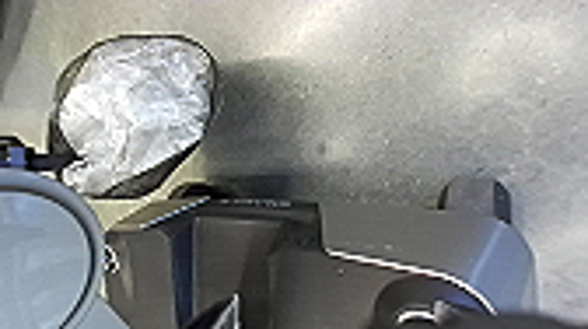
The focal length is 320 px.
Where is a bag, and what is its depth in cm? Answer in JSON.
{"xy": [134, 110], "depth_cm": 42.6}
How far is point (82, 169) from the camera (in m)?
0.452
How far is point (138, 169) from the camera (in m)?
0.443
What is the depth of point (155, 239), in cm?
50.3
